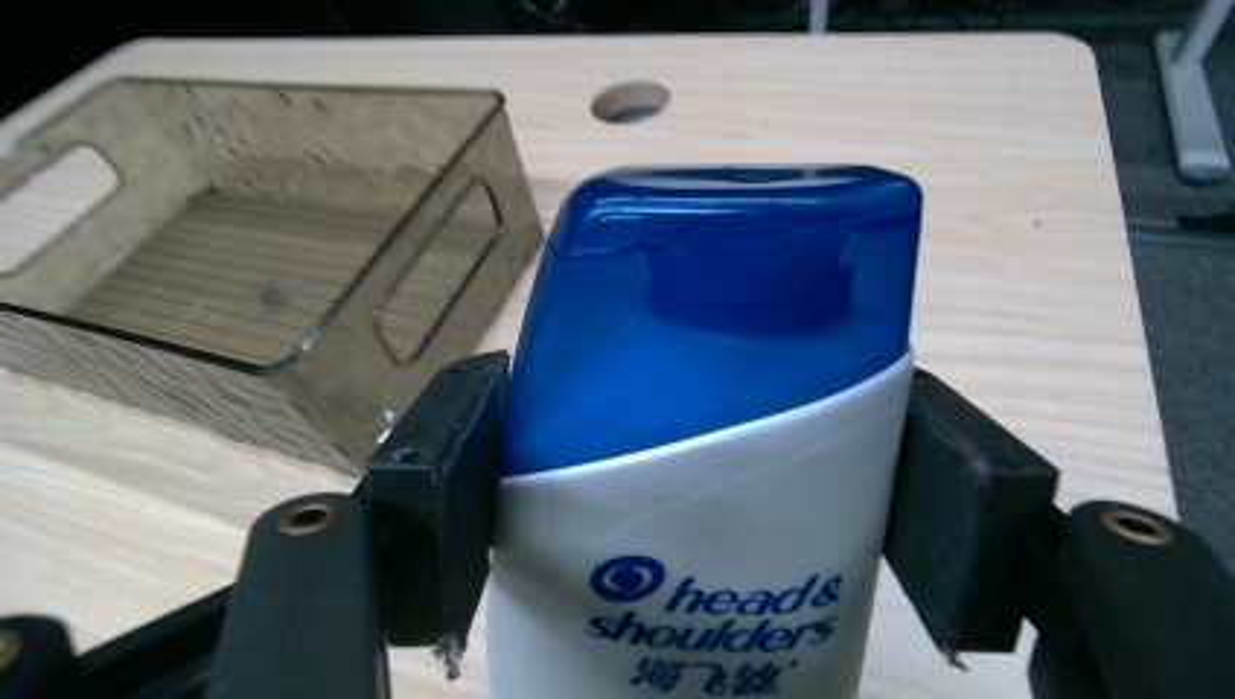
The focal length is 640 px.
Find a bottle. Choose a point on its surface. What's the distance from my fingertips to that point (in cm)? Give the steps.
Where the fingertips would meet: at (666, 386), depth ≈ 11.2 cm
Bottle: at (709, 394), depth ≈ 7.3 cm
Forward = object depth − fingertip depth = 7.3 − 11.2 = -3.9 cm
Right of the fingertips ≈ 0.2 cm
Down from the fingertips ≈ -0.1 cm
Straight-line distance = √(forward² + right² + down²) = √((-3.9)² + 0.2² + (-0.1)²) = 3.9 cm
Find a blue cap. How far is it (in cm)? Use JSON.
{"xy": [723, 304], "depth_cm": 7.2}
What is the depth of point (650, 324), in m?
0.074
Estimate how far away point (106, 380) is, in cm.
26.8
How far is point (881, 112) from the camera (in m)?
0.341
